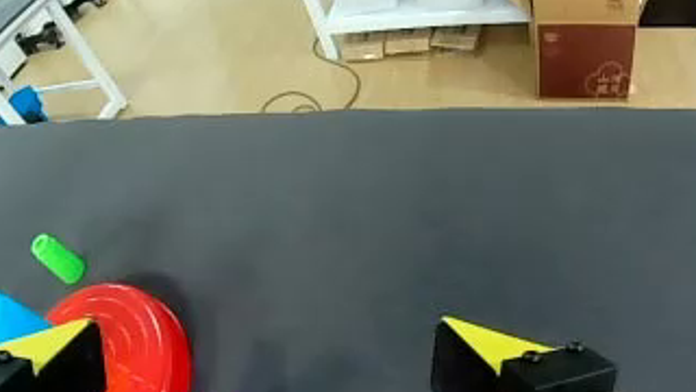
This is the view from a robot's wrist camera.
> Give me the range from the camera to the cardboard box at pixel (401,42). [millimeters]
1622 millimeters.
